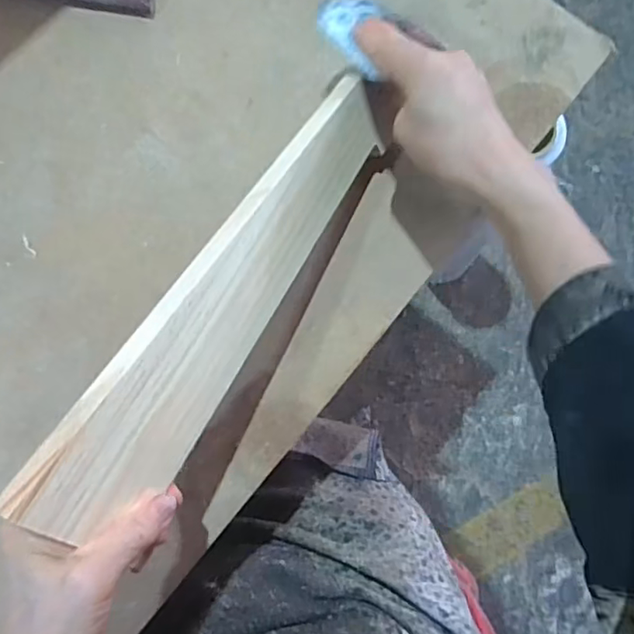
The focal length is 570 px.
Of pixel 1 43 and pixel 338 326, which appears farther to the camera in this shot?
pixel 1 43

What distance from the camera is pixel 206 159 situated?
40.9cm

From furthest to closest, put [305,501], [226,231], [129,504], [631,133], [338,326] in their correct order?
[631,133], [305,501], [338,326], [226,231], [129,504]

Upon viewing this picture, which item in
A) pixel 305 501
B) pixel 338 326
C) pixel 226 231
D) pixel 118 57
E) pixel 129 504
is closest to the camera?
pixel 129 504

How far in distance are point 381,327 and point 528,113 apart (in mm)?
195

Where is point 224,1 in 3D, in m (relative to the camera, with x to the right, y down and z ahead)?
(-0.070, -0.236, 0.433)

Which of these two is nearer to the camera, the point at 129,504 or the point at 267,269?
the point at 129,504

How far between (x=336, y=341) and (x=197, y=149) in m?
0.171

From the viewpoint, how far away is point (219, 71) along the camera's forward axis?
16.62 inches

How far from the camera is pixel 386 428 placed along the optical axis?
108.6 centimetres

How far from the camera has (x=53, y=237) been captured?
1.308ft

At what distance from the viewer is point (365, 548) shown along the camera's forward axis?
0.459 metres

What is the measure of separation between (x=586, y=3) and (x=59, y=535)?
145.1 centimetres

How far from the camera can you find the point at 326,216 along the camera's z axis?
361 mm

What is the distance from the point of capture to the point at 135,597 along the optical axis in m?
0.353

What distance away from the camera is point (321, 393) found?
1.242ft

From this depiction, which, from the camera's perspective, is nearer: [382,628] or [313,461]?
[382,628]

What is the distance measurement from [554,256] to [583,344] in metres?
0.046

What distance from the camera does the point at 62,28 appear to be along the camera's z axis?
1.406 ft

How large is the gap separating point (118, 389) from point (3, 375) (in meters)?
0.169

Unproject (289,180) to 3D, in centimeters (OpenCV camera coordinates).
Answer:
(-1.6, -7.8, 32.8)

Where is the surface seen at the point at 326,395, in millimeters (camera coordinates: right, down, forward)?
(6, 52, 379)
